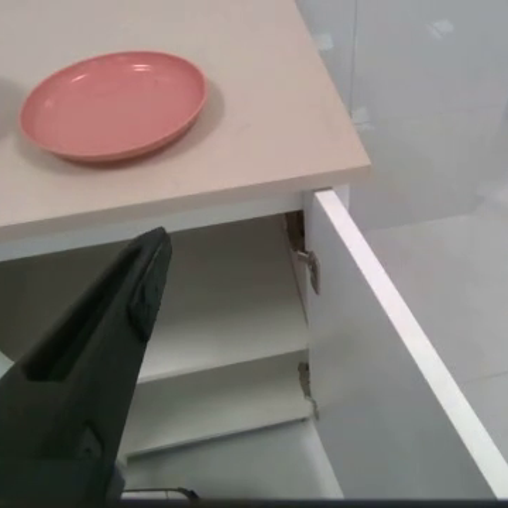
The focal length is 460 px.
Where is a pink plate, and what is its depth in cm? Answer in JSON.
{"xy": [117, 105], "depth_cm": 44.2}
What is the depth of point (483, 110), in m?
1.168
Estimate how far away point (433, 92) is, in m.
1.089
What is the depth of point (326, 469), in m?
0.941
